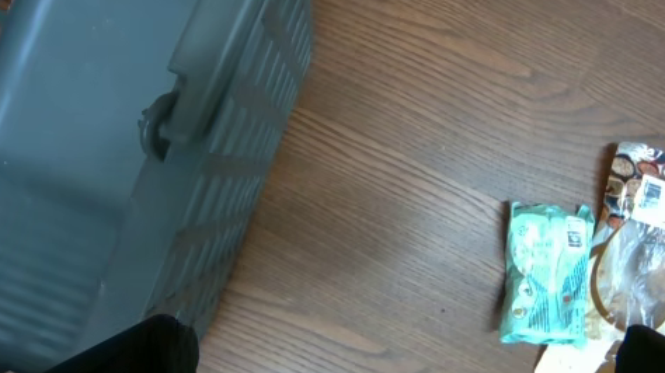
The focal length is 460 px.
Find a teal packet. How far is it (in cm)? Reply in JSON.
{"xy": [550, 232], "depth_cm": 38.9}
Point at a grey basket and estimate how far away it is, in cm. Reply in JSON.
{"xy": [111, 17], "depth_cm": 38.1}
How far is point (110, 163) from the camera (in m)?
0.38
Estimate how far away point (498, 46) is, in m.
0.41
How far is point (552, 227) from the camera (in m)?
0.39
